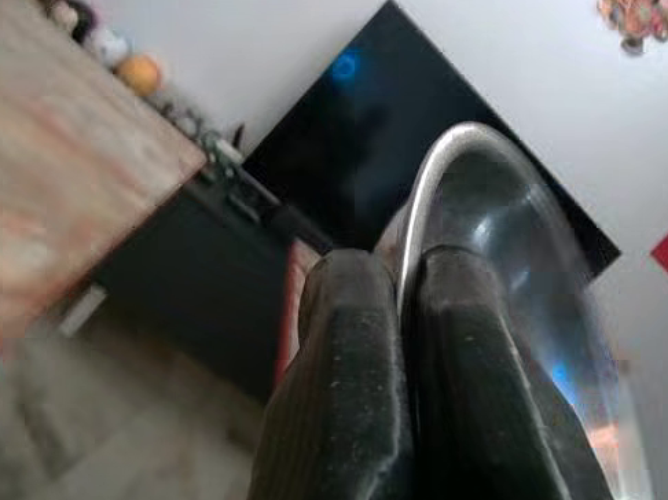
Query: With the surface at (360, 267) as zero, what's the depth of the surface at (99, 161)?
(1) 507 mm
(2) 2158 mm
(3) 1046 mm
(4) 246 mm
Result: (1) 507 mm
Query: depth of the steel plate @ (521, 279)
(1) 206 mm
(2) 390 mm
Result: (1) 206 mm
Query: ok so the surface at (539, 370) and the surface at (566, 386), which one is further away from the camera in this shot
(1) the surface at (566, 386)
(2) the surface at (539, 370)
Result: (1) the surface at (566, 386)
